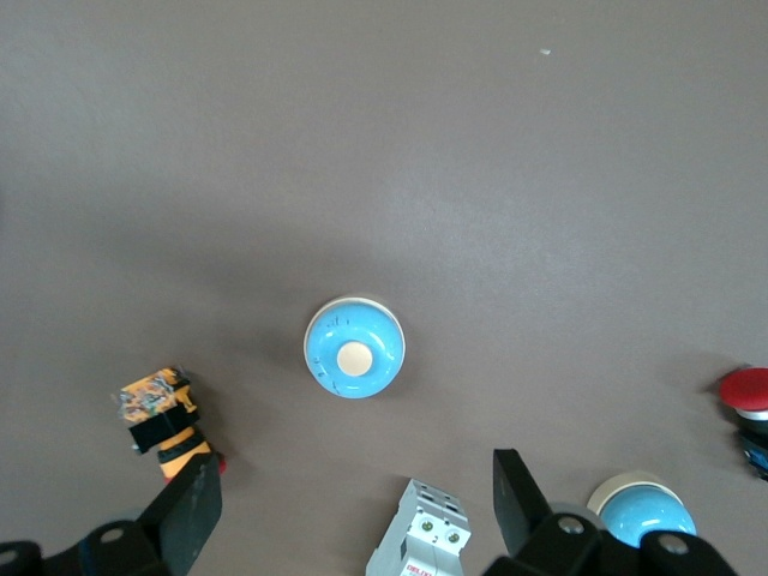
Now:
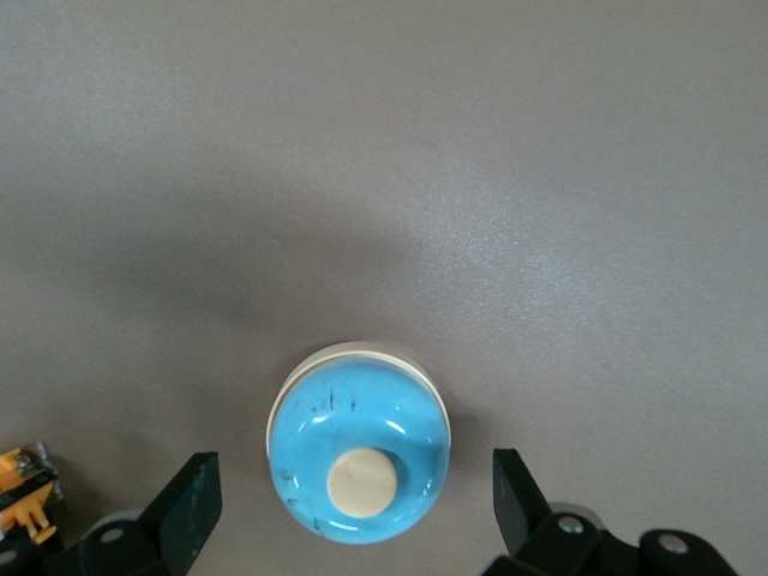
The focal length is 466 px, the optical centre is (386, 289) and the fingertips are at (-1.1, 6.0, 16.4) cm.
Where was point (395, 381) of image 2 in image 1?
[370, 311]
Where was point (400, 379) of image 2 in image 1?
[373, 311]
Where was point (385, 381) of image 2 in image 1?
[365, 311]
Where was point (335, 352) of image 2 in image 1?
[337, 299]
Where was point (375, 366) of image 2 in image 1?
[359, 305]
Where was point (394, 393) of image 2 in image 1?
[369, 317]
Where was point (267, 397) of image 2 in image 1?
[302, 328]
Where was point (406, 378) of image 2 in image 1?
[376, 310]
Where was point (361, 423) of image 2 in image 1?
[353, 331]
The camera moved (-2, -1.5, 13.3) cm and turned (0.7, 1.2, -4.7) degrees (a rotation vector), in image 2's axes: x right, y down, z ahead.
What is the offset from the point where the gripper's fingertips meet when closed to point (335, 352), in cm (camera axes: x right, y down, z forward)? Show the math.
Match in image 1: (337, 299)
Lens distortion: small
Corrected for the turn = (337, 299) rotated by (-0.7, -1.2, 4.7) degrees = (326, 300)
Disparity in y = 300 - 352 = -52 px
Pixels from centre = 300 - 289 = 11 px
Depth = (focal length × move down - pixels from centre × move ahead) / disparity = (466 × (-1.5) - 11 × 13.3) / (-52) = (-699 - 146.3) / (-52) = -845.3 / (-52) = 16.3 cm
Right of the camera = (x - centre x) × depth / focal length = (335 - 386) × 16.3 / 466 = -1.8 cm
Down from the camera = (y - centre y) × depth / focal length = (352 - 289) × 16.3 / 466 = 2.2 cm
From the fingertips = (right, down, depth) - fingertips = (-1.8, 2.2, 16.3) - (-1.1, 6.0, 16.4) = (-0.7, -3.8, -0.1) cm
Between the fingers? no
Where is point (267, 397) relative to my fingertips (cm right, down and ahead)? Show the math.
Match in image 1: (302, 328)
Lens distortion: small
Corrected for the turn = (302, 328) rotated by (-0.7, -1.2, 4.7) degrees = (289, 326)
Disparity in y = 326 - 397 = -71 px
Pixels from centre = 326 - 289 = 37 px
Depth = (focal length × move down - pixels from centre × move ahead) / disparity = (466 × (-1.5) - 37 × 13.3) / (-71) = (-699 - 492.1) / (-71) = -1191.1 / (-71) = 16.8 cm
Right of the camera = (x - centre x) × depth / focal length = (267 - 386) × 16.8 / 466 = -4.3 cm
Down from the camera = (y - centre y) × depth / focal length = (397 - 289) × 16.8 / 466 = 3.9 cm
From the fingertips = (right, down, depth) - fingertips = (-4.3, 3.9, 16.8) - (-1.1, 6.0, 16.4) = (-3.2, -2.1, 0.4) cm
Between the fingers? no
